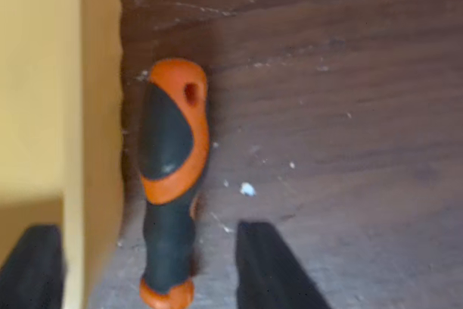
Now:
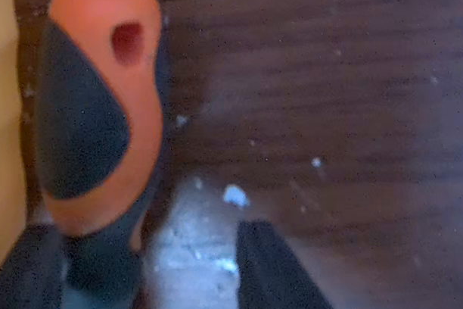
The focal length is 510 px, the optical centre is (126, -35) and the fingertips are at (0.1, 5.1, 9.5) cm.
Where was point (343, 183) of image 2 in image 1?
[306, 176]
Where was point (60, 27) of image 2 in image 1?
[157, 84]
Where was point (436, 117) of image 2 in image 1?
[352, 136]
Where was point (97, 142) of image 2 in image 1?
[176, 148]
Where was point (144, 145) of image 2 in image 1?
[199, 152]
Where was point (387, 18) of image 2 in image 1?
[323, 82]
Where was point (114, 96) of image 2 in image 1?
[186, 122]
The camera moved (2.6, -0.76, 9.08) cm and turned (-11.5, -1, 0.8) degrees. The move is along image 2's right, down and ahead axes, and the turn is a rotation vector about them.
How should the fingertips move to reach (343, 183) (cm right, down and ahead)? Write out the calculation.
Same point in image 1: (306, 176)
Lens distortion: small
With the camera's turn undone = (306, 176) rotated by (11.5, 1, -0.8) degrees = (307, 62)
Shift in y = 62 - 183 = -121 px
Pixels from centre = 62 - (-35) = 97 px
Depth = (focal length · move down - pixels from centre · move ahead) / shift = (510 · (-0.76) - 97 · 9.08) / (-121) = (-387.6 - 880.76) / (-121) = -1268.36 / (-121) = 10.5 cm
Right of the camera ≈ 4.4 cm
Down from the camera ≈ 4.2 cm
Offset = (right, down, depth) - fingertips = (4.4, 4.2, 10.5) - (0.1, 5.1, 9.5) = (4.3, -0.9, 1.0) cm
Is that point where the fingertips would close? maybe
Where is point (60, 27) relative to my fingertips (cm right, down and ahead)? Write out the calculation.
Same point in image 1: (157, 84)
Lens distortion: small
With the camera's turn undone = (157, 84) rotated by (11.5, 1, -0.8) degrees = (166, -21)
Shift in x = 166 - 60 = 106 px
Pixels from centre = 166 - 126 = 40 px
Depth = (focal length · move right - pixels from centre · move ahead) / shift = (510 · 2.6 - 40 · 9.08) / 106 = (1326 - 363.2) / 106 = 962.8 / 106 = 9.1 cm
Right of the camera = (x - centre x) · depth / focal length = (60 - 126) · 9.1 / 510 = -1.2 cm
Down from the camera = (y - centre y) · depth / focal length = (27 - (-35)) · 9.1 / 510 = 1.1 cm
Offset = (right, down, depth) - fingertips = (-1.2, 1.1, 9.1) - (0.1, 5.1, 9.5) = (-1.3, -4.0, -0.4) cm
Is that point where the fingertips would close? no
